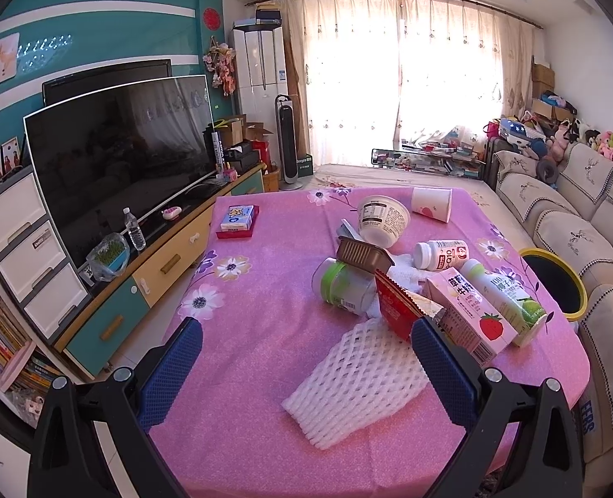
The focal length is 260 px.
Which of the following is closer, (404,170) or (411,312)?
(411,312)

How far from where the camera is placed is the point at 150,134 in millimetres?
1290

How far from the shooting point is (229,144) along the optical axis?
193.0cm

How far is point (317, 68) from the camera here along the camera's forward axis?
2.366 meters

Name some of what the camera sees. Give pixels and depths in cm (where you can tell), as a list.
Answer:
- strawberry milk carton [468, 317]: 21.9 cm
- red snack wrapper [392, 308]: 21.6 cm
- brown tray [364, 257]: 30.6 cm
- tipped paper bowl [382, 221]: 37.7 cm
- table [239, 392]: 23.0 cm
- white foam net [359, 383]

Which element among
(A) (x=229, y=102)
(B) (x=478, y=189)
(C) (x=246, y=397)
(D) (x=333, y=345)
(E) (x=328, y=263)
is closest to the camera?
(C) (x=246, y=397)

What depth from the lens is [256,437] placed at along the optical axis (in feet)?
0.618

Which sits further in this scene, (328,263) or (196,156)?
(196,156)

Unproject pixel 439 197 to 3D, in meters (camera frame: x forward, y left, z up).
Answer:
(0.464, -0.272, 0.105)

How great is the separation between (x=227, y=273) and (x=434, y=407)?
0.341 metres

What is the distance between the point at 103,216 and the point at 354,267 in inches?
54.94

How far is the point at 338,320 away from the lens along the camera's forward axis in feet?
1.006

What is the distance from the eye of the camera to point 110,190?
109.3 cm

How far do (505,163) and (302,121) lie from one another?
2.160 m

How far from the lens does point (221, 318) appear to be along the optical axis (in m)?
0.315

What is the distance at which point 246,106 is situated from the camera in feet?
7.373

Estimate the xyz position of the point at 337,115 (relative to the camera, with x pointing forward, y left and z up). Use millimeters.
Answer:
(2645, -357, 1534)

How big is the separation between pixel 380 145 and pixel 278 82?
4.429 ft
